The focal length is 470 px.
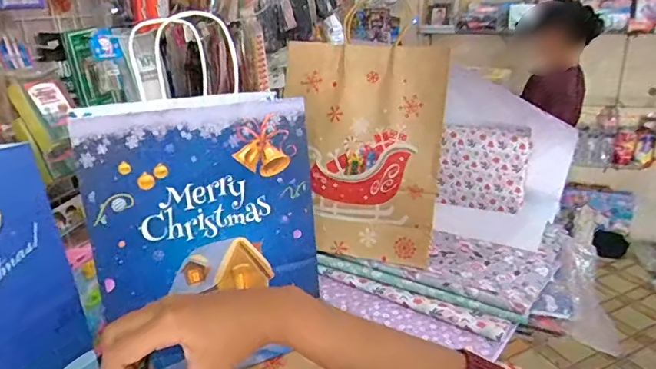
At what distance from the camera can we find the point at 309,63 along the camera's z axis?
0.728 meters

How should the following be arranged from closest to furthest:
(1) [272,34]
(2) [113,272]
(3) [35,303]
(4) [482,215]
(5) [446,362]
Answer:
(5) [446,362], (2) [113,272], (3) [35,303], (4) [482,215], (1) [272,34]

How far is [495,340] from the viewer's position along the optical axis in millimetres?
601

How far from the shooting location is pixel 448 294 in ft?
2.183

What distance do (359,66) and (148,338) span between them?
504mm

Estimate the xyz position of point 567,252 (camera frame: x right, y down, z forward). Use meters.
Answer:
(0.411, 0.117, 0.807)

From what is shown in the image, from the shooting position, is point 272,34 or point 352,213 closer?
point 352,213

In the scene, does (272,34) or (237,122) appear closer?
(237,122)

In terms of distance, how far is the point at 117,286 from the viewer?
51.4cm

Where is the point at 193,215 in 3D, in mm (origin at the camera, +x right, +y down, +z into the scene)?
(-155, 36, 540)

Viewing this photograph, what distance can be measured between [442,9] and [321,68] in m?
1.925

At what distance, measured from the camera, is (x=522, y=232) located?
97.8 cm

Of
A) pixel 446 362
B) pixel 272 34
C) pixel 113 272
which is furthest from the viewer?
pixel 272 34

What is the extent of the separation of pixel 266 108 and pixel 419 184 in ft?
0.891

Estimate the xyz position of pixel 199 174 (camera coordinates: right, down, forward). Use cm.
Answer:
(-14.6, -1.1, 53.5)

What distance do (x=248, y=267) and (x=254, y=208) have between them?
0.073 meters

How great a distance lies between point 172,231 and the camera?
1.742 feet

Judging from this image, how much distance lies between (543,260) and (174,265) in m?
0.576

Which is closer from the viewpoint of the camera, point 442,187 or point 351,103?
point 351,103

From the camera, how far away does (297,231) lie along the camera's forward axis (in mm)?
597

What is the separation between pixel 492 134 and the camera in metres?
0.933

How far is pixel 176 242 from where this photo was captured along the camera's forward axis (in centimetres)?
53.5

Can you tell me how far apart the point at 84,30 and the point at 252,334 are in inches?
25.15
